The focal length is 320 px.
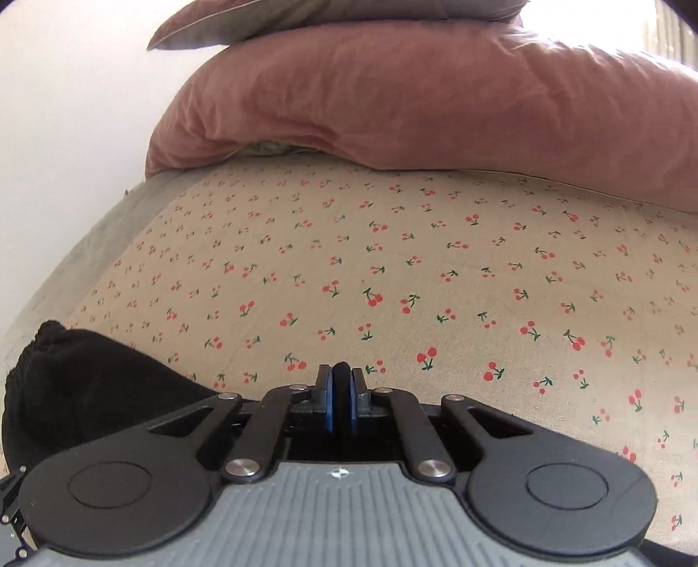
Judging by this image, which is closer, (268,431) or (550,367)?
(268,431)

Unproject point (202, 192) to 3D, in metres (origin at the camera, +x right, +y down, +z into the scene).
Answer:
(-0.205, -0.158, 0.426)

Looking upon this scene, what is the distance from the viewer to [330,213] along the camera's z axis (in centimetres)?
31.2

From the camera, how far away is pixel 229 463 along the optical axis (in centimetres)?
5.7

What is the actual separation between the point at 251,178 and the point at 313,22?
259mm

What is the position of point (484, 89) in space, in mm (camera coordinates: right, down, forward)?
(132, -194, 230)

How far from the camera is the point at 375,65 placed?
0.265 metres

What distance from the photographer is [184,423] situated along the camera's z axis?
75 mm

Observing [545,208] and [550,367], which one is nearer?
[550,367]

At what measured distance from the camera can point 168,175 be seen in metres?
0.516

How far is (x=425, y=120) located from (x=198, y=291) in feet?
0.907

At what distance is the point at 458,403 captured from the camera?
0.086m

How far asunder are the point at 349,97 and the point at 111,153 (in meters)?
1.093

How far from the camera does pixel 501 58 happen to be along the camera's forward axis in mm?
213

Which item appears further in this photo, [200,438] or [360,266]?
[360,266]

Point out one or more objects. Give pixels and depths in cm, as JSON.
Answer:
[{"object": "pink pillow", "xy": [415, 100], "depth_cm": 26.5}, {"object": "cherry-print sheet", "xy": [392, 261], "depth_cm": 25.2}]

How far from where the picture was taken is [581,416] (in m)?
0.139

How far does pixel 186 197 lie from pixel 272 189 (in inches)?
6.22
